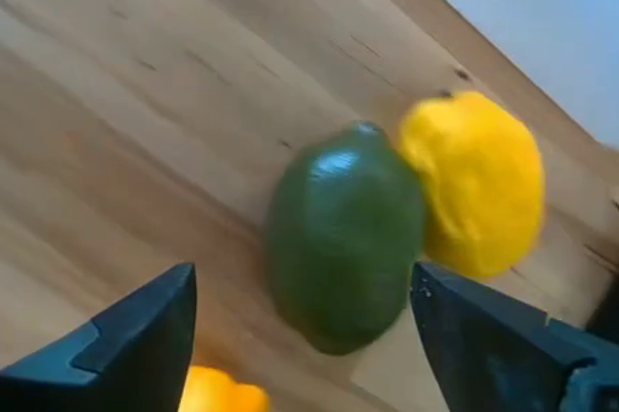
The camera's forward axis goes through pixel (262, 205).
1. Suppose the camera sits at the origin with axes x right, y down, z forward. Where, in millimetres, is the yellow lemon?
(67, -7, 143)
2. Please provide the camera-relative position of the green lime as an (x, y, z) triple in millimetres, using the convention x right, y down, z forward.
(22, 16, 137)
